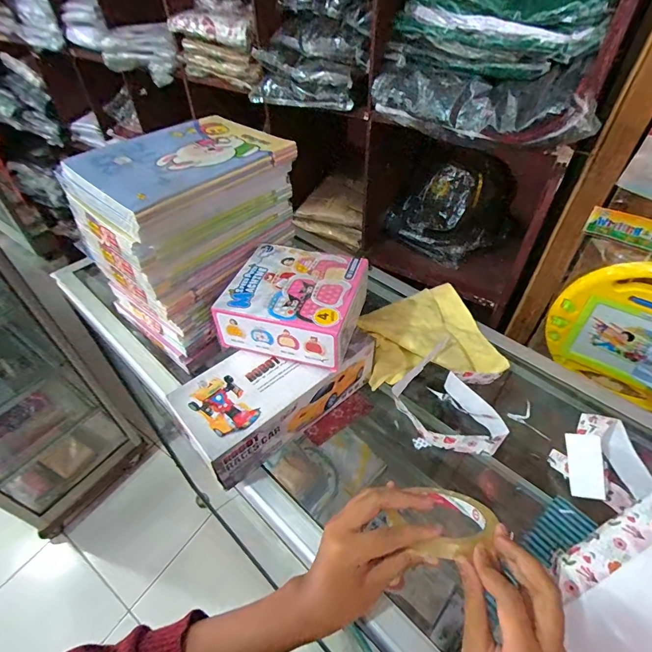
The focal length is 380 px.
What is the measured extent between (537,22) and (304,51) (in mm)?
405

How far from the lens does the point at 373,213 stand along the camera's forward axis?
2.853 feet

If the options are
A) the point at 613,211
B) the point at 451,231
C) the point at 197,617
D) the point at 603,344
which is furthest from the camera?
the point at 451,231

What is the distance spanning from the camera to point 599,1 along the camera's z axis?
1.562ft

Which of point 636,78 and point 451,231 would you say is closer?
point 636,78

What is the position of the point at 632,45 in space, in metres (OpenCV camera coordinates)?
(0.363, -0.332, 0.448)

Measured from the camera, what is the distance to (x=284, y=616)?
1.002ft

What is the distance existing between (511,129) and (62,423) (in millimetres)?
1321

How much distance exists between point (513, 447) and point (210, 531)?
103.7 cm

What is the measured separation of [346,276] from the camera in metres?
0.43

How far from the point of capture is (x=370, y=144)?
75.3 centimetres

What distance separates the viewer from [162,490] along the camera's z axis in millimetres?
1402

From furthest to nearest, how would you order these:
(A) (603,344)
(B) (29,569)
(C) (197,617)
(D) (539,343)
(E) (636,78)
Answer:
(B) (29,569), (D) (539,343), (A) (603,344), (E) (636,78), (C) (197,617)

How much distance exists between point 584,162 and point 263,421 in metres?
0.58

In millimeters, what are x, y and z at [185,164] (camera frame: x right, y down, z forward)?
(-155, -177, 415)

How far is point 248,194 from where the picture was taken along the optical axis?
43.5cm

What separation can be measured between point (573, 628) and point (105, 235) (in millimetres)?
556

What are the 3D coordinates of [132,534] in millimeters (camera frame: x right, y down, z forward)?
(-683, 737, 1335)

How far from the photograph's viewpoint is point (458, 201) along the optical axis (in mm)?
835

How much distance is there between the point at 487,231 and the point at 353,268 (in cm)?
59.5

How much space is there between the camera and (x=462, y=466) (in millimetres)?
1217

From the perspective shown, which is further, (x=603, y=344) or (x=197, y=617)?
(x=603, y=344)

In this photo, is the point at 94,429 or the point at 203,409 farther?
the point at 94,429
